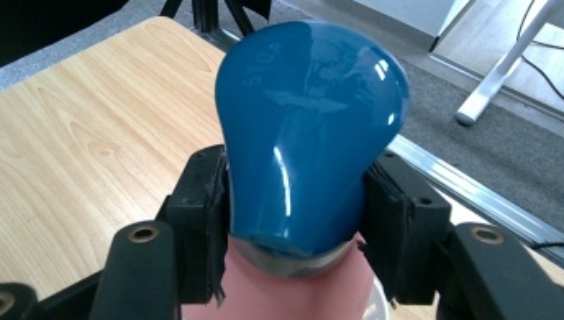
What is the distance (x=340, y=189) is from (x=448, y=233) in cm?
2.4

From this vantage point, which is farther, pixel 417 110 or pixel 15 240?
pixel 417 110

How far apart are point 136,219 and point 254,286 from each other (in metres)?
0.259

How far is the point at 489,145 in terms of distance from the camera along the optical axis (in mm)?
1256

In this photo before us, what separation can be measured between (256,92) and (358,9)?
5.543 feet

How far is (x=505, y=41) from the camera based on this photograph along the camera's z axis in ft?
5.321

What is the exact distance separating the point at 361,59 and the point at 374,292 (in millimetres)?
169

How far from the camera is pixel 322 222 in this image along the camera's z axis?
0.076 meters

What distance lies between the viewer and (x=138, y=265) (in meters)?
0.059

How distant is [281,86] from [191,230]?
3.6 cm

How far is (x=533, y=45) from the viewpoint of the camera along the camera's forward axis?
1.634 meters

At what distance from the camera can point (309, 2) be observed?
1689 mm

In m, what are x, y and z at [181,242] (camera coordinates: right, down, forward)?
(-0.021, 0.017, 0.074)

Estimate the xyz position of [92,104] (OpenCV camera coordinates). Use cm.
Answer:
(-21.7, -6.4, 39.3)

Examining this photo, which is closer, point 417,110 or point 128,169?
point 128,169

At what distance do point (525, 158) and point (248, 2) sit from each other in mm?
1133

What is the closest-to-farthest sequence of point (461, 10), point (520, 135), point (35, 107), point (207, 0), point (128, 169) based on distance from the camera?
point (128, 169) < point (35, 107) < point (520, 135) < point (207, 0) < point (461, 10)

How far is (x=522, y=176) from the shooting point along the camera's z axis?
1.191 meters

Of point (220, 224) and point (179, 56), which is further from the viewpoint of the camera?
point (179, 56)

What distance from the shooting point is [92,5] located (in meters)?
1.076

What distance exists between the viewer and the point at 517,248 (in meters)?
0.067

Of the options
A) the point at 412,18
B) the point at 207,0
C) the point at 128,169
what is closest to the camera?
the point at 128,169

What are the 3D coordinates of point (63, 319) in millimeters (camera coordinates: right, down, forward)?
(-38, 28, 60)
